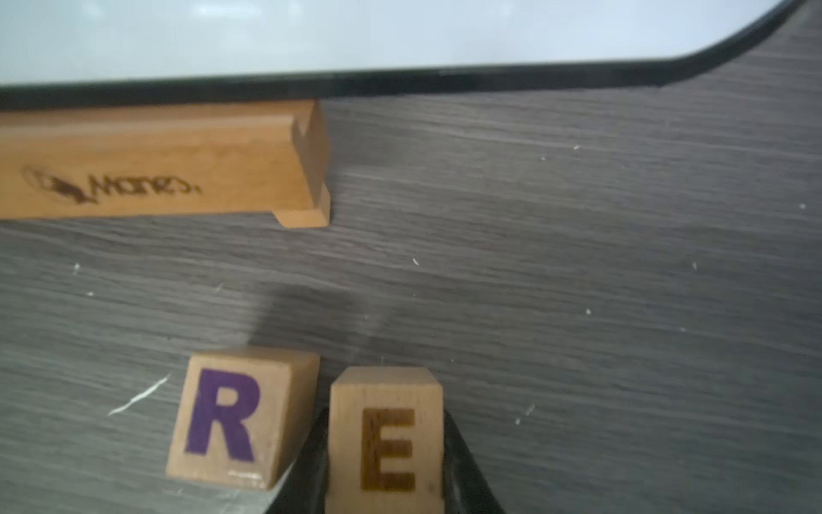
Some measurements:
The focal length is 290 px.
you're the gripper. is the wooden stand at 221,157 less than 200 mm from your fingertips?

Yes.

